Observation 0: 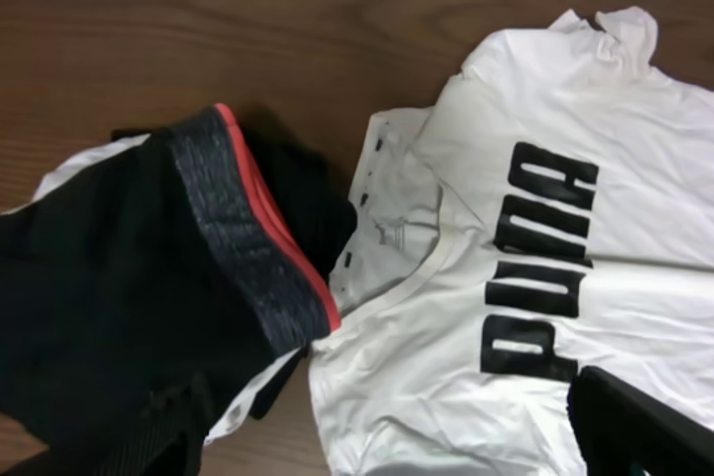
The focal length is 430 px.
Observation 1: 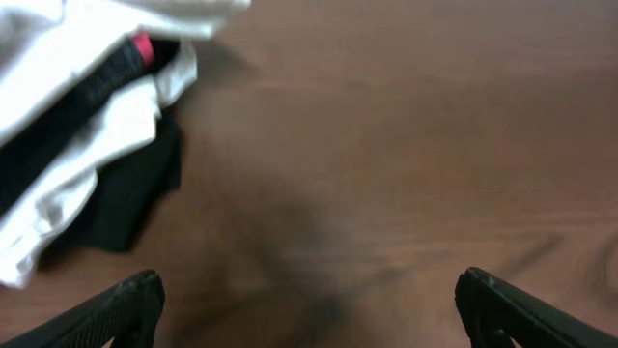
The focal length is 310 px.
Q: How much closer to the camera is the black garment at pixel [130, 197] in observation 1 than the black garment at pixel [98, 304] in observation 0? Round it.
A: 6 cm.
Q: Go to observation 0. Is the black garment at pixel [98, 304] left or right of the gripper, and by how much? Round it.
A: Left 17 cm.
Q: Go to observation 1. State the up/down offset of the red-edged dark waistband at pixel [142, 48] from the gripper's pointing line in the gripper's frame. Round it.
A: Up 6 cm.
